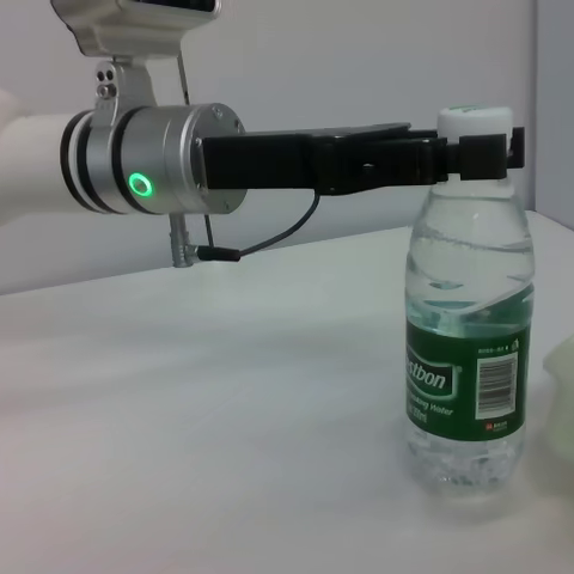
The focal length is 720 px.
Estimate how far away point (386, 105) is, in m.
0.745
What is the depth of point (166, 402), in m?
0.488
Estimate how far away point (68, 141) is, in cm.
36.1
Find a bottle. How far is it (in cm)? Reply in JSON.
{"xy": [470, 254], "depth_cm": 31.6}
